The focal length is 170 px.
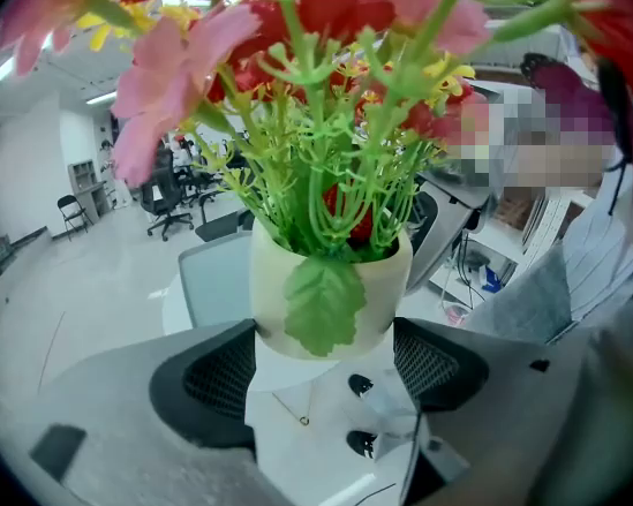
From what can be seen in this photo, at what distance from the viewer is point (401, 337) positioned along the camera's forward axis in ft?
0.255

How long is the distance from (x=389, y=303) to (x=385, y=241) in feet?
0.095

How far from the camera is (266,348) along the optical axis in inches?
10.56

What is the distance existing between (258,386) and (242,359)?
209 mm

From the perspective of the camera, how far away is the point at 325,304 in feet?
0.219

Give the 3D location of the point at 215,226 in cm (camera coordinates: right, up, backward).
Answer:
(-69.5, 17.0, -109.7)

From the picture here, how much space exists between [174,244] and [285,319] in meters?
2.279

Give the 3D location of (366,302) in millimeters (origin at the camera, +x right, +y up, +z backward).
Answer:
(20, -21, -69)

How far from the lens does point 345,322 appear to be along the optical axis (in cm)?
6.9

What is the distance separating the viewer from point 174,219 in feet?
6.365

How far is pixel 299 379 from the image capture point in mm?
229

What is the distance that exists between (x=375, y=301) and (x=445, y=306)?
1298 millimetres

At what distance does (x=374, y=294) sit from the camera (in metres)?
0.069

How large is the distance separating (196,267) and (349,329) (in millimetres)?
479

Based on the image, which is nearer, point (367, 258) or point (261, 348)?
point (367, 258)

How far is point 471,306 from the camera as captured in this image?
0.951 m

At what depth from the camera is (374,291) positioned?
2.70 inches

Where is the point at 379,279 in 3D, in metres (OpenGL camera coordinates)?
(0.025, -0.011, -0.068)

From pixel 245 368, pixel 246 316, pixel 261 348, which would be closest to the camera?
pixel 245 368

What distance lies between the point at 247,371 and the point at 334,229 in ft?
0.273

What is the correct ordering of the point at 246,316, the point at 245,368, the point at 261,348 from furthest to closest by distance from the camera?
the point at 246,316 → the point at 261,348 → the point at 245,368

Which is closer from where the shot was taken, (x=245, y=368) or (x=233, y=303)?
(x=245, y=368)

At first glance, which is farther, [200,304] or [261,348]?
[200,304]
